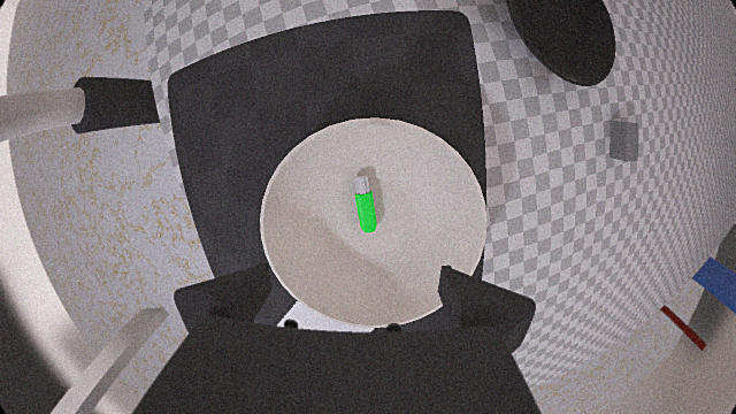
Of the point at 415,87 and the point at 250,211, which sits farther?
the point at 250,211

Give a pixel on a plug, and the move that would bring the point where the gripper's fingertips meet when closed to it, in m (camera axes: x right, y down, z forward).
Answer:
[365, 205], offset (0.005, -0.039, 0.105)

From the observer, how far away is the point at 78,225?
109.8 cm

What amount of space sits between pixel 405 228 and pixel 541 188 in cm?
16.0

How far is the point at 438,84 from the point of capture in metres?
0.21

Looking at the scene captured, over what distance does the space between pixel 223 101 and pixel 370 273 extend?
235 millimetres

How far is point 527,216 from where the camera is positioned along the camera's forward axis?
25.3 centimetres

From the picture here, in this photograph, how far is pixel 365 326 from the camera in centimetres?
23.3

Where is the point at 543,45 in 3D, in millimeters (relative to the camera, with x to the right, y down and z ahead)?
(182, -168, 190)

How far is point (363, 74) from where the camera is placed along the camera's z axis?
21.4cm

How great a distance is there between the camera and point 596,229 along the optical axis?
0.26 meters

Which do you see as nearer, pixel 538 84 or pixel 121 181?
pixel 538 84

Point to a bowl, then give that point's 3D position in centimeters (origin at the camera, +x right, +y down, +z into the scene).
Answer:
(408, 217), at (4.0, 1.1, 25.1)

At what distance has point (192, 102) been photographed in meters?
0.22

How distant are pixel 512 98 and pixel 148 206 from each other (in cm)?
152.8

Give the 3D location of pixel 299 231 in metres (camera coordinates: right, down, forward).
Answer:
(-0.065, 0.024, 0.241)

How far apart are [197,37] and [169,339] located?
209.5 centimetres

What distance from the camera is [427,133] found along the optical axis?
0.18 m

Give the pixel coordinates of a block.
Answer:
[623, 140]
